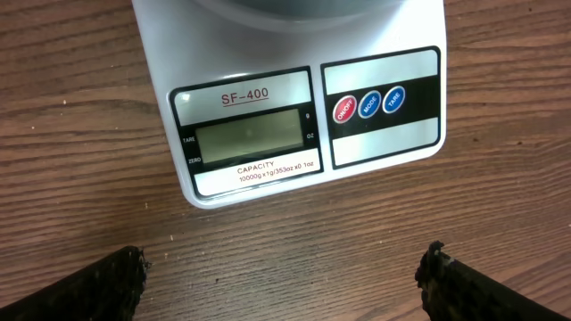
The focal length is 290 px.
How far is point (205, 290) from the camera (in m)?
0.171
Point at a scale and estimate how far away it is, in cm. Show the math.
Pixel: (300, 81)
Edges: (159, 104), (445, 104)
Span in the image = 445 − 159 = 286 px
Actual span ≈ 15.3 cm
Distance = focal length × actual span ÷ span in the image = 290 × 15.3 ÷ 286 = 15.5 cm
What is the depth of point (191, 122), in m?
0.138
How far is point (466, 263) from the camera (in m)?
0.206
